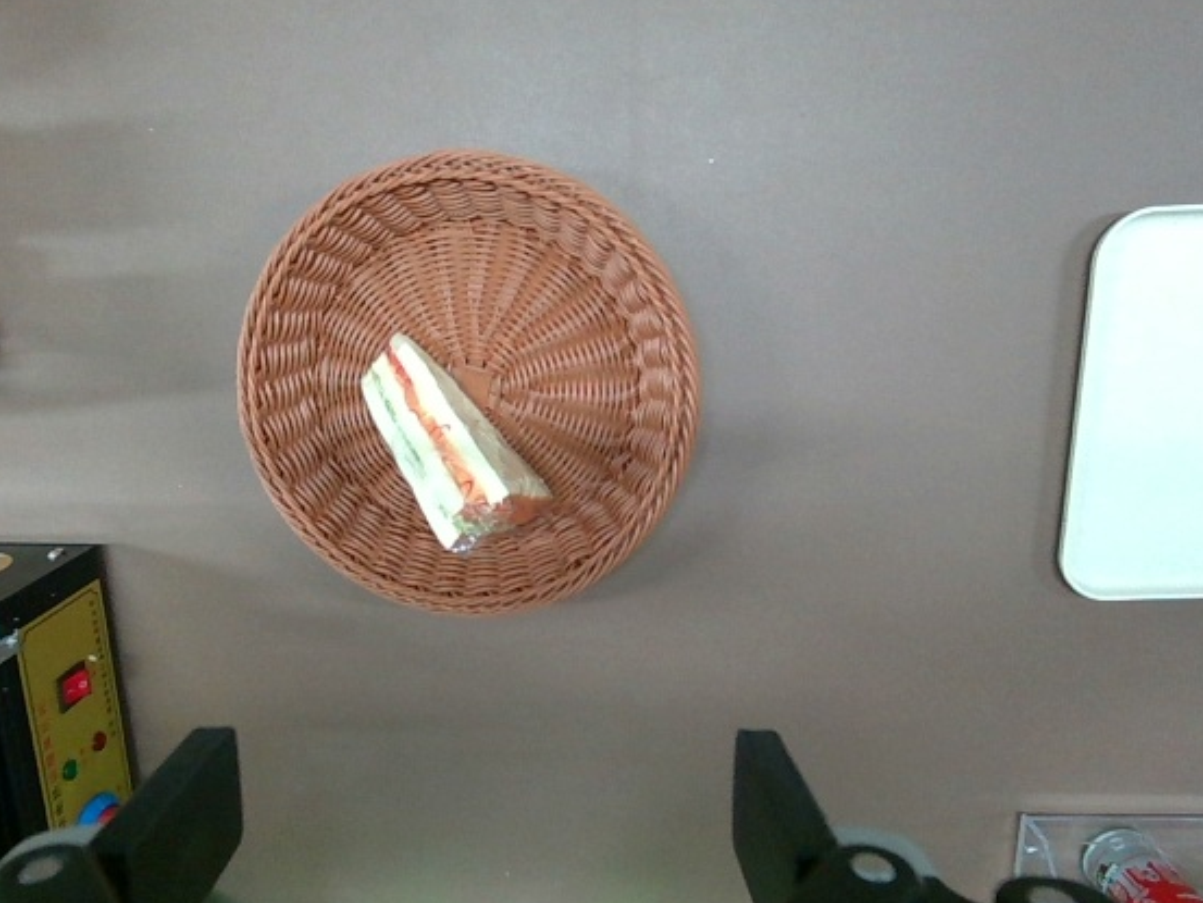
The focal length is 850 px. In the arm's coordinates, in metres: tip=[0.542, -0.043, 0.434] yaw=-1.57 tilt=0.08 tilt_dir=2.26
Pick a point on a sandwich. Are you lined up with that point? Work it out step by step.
Sandwich: pixel (475, 488)
Spot straight below the gripper: (572, 416)
Offset right in the image ≈ -0.051 m
Offset up in the image ≈ -0.025 m
Image right, in the arm's axes = (cos(yaw), sin(yaw)) = (cos(-1.57), sin(-1.57)) = (0.001, -1.000)
Image up, in the arm's axes = (-sin(yaw), cos(yaw)) = (1.000, 0.001)
Move = offset right × image right + offset up × image up = -0.051 × (0.001, -1.000) + (-0.025) × (1.000, 0.001) = (-0.025, 0.051) m
Target = tip + move = (0.542, -0.043) + (-0.025, 0.051) = (0.517, 0.008) m
Distance to move = √((-0.025)² + 0.051²) = 0.057 m
Lined up (within 0.02 m)? 0.057 ≥ 0.02, so no
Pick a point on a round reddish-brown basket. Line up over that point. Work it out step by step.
Round reddish-brown basket: pixel (486, 255)
Spot straight below the gripper: (572, 416)
Offset right in the image ≈ -0.056 m
Offset up in the image ≈ 0.106 m
Image right, in the arm's axes = (cos(yaw), sin(yaw)) = (cos(-1.57), sin(-1.57)) = (0.001, -1.000)
Image up, in the arm's axes = (-sin(yaw), cos(yaw)) = (1.000, 0.001)
Move = offset right × image right + offset up × image up = -0.056 × (0.001, -1.000) + 0.106 × (1.000, 0.001) = (0.106, 0.056) m
Target = tip + move = (0.542, -0.043) + (0.106, 0.056) = (0.648, 0.013) m
Distance to move = √(0.106² + 0.056²) = 0.120 m
Already lined up (within 0.02 m)? 0.120 ≥ 0.02, so no
